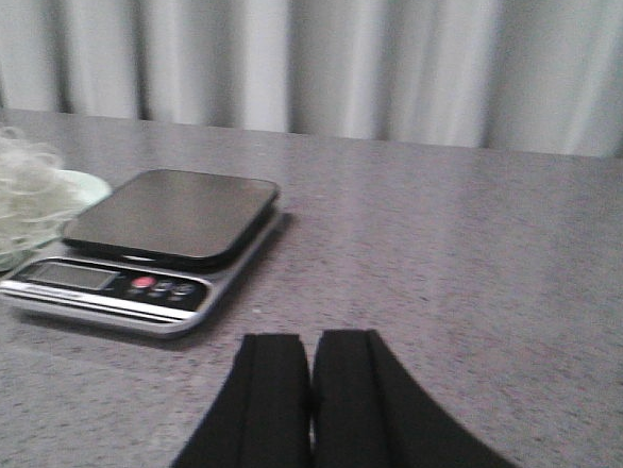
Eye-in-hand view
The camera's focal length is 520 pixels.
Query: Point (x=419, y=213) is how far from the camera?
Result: ~51.5 centimetres
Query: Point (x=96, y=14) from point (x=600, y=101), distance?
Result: ~67.4 centimetres
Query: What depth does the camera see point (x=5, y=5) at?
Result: ~76.3 centimetres
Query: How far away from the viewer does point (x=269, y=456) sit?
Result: ~7.2 centimetres
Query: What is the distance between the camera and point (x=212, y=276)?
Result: ~36.3 centimetres
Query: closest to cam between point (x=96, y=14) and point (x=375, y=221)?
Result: Point (x=375, y=221)
